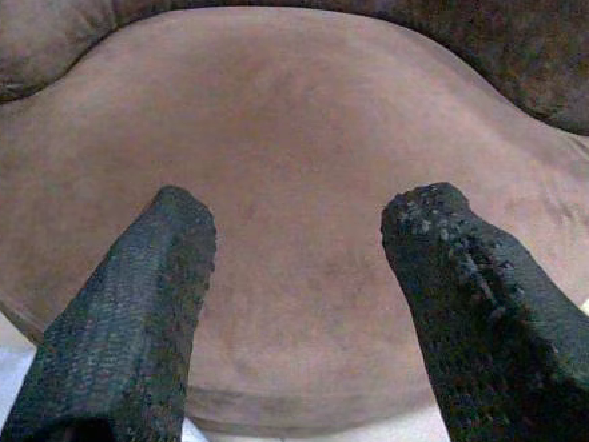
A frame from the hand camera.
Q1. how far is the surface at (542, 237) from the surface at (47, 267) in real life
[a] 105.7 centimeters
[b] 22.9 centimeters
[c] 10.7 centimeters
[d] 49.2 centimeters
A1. [d]

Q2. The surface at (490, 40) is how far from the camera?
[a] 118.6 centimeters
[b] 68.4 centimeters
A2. [b]

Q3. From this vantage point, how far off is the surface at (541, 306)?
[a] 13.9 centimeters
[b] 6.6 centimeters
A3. [b]

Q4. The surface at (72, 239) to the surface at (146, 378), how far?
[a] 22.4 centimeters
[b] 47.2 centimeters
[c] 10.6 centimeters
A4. [b]

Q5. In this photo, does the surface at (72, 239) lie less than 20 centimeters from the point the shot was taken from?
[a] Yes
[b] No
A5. [b]

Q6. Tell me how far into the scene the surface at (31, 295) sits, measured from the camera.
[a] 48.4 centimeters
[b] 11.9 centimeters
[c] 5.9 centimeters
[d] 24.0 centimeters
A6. [a]

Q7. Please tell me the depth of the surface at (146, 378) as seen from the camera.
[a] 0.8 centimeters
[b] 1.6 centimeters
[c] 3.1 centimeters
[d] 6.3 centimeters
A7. [d]

